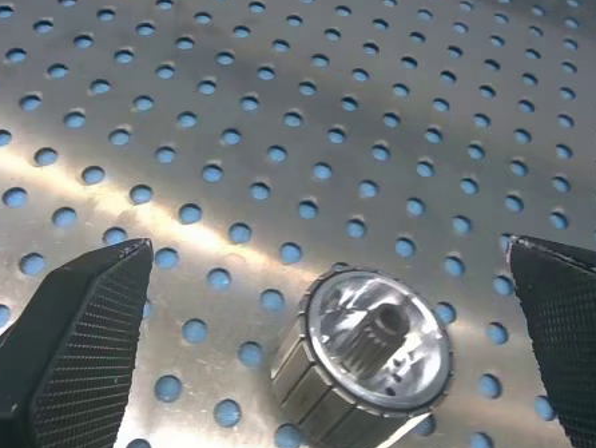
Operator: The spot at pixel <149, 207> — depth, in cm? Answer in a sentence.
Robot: The camera is separated from the spot at pixel <149, 207> by 15.7 cm.
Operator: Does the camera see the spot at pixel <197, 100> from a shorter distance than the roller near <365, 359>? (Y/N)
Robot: N.
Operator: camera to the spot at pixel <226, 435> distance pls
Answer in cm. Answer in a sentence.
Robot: From the lens, the spot at pixel <226, 435> is about 13.1 cm away.
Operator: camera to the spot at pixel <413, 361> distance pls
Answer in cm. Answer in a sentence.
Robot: The z-distance from the camera to the spot at pixel <413, 361> is 12.0 cm.
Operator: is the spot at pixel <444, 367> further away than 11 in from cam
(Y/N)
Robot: N.
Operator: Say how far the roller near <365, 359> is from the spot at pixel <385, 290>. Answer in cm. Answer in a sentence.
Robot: The actual distance between the roller near <365, 359> and the spot at pixel <385, 290> is close to 1.9 cm.
